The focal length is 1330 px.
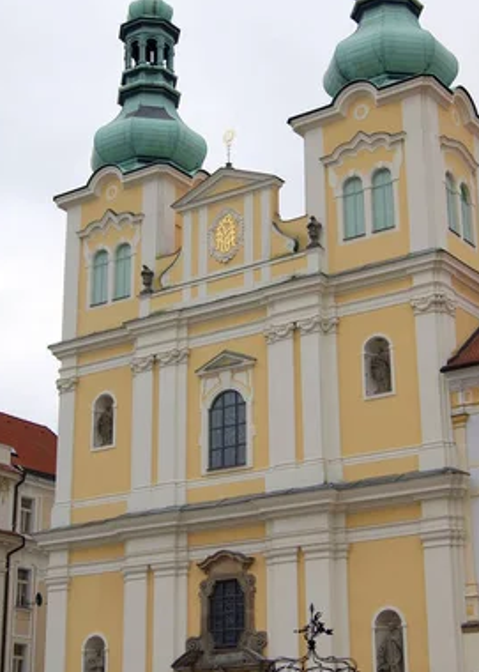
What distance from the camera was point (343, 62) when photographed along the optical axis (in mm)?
37430

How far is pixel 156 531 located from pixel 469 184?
42.3 ft

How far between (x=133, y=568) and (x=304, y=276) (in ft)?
30.4

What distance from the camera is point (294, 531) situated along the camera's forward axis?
3342cm

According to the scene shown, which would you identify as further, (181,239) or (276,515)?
(181,239)

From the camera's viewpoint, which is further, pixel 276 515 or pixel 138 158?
pixel 138 158

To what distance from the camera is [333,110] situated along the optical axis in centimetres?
3632

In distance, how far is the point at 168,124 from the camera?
137 feet

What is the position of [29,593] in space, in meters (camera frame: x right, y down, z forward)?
(-7.79, 9.52, 49.50)

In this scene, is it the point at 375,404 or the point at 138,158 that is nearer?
the point at 375,404

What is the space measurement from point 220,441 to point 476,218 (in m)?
9.45

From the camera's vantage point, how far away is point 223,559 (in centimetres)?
3484

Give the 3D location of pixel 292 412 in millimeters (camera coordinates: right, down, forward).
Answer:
(1369, 1984, 34457)

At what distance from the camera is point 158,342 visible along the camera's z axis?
3819cm

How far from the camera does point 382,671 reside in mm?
31575

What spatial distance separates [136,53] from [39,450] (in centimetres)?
1754

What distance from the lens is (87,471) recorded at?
39.0 m

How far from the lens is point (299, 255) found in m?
35.7

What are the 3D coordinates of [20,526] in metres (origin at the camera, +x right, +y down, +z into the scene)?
(-8.15, 7.07, 49.69)

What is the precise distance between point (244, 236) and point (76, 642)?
40.6 ft

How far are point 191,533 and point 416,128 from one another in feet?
40.3
